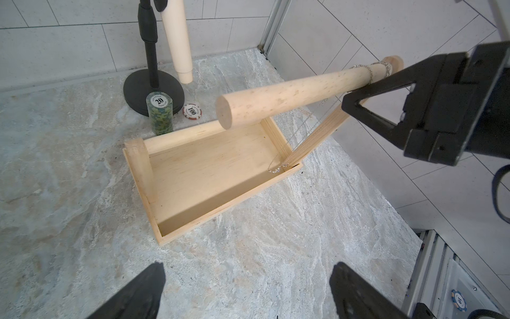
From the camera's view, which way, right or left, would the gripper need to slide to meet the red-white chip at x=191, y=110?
left
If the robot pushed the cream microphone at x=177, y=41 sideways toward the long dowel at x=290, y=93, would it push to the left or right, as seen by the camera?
right
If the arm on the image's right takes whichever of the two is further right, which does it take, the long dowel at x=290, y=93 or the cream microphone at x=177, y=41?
the long dowel
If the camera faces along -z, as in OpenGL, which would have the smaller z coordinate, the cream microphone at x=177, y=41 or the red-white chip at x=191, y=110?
the red-white chip
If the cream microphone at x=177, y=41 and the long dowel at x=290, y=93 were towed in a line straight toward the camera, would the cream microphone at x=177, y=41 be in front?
no
